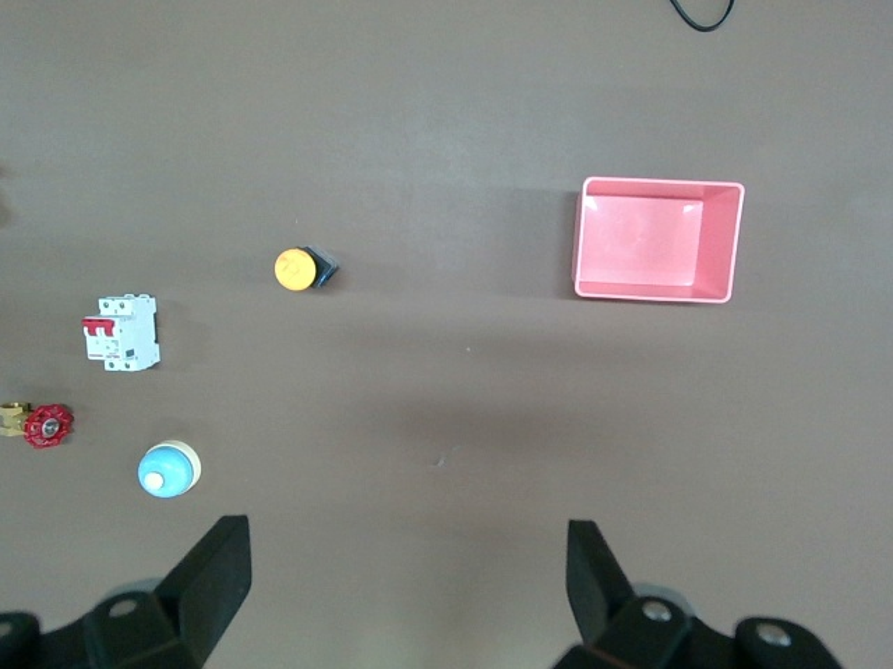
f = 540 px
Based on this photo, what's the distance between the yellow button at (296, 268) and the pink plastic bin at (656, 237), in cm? As the crow flies, the yellow button at (296, 268) to the pink plastic bin at (656, 237) is 36.5 cm.
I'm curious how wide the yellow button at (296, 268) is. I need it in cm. A grasp on the yellow button at (296, 268) requires a jaw opening of about 3.8 cm.
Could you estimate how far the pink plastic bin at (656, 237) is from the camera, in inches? The distance from the camera to the pink plastic bin at (656, 237) is 22.1 in.
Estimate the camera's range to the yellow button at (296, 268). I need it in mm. The depth of the yellow button at (296, 268) is 506 mm.
